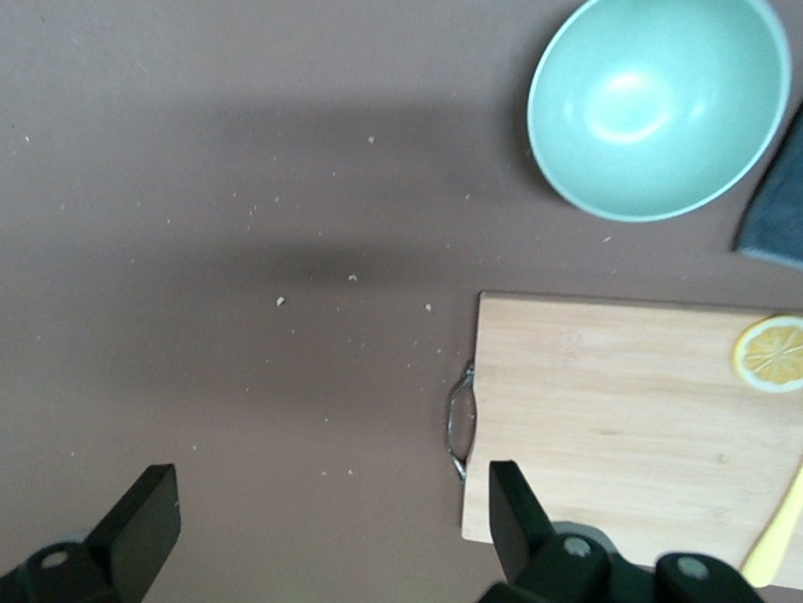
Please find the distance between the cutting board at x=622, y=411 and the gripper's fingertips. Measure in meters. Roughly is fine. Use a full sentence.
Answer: Distance from the claw tips to the cutting board is estimated at 0.32 m.
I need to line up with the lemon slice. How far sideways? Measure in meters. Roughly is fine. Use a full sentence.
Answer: Measured left/right from the fingertips, the lemon slice sits 0.29 m right.
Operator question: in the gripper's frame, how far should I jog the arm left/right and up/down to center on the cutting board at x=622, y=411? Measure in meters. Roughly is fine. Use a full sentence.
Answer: In the tool frame, pointing the fingers straight at the cutting board at x=622, y=411 calls for a shift of 0.21 m right and 0.07 m down.
